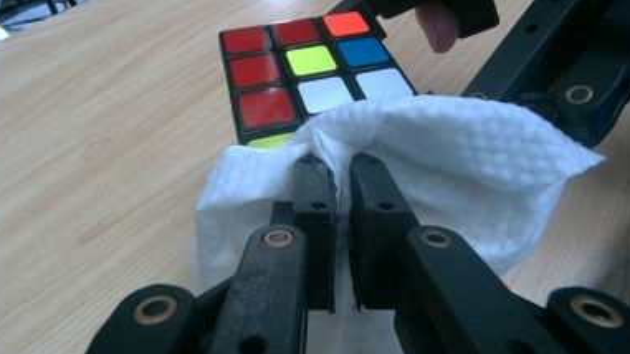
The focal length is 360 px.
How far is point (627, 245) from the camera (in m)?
0.169
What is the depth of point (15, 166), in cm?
22.4
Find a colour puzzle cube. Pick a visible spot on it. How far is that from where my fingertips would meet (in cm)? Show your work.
Where the fingertips would meet: at (333, 194), depth ≈ 11.4 cm
Colour puzzle cube: at (306, 65), depth ≈ 11.8 cm
Ahead = object depth - fingertip depth = 11.8 - 11.4 = 0.4 cm
Right of the fingertips ≈ -0.8 cm
Down from the fingertips ≈ -4.2 cm
Total distance = sqrt(ahead^2 + right^2 + down^2) = sqrt(0.4^2 + (-0.8)^2 + (-4.2)^2) = 4.3 cm
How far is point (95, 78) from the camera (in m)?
0.274
